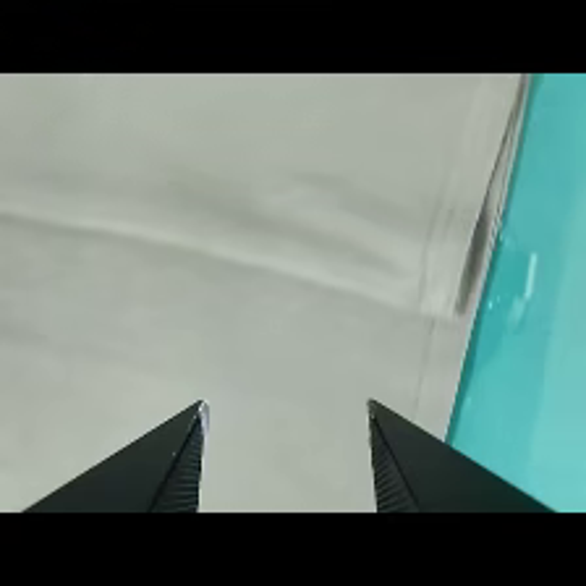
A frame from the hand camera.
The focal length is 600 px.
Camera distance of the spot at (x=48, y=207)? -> 37.0 centimetres
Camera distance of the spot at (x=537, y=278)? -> 30.8 centimetres
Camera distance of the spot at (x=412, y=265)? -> 32.1 centimetres
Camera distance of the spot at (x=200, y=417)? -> 15.7 centimetres
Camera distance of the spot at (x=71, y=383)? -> 40.6 centimetres
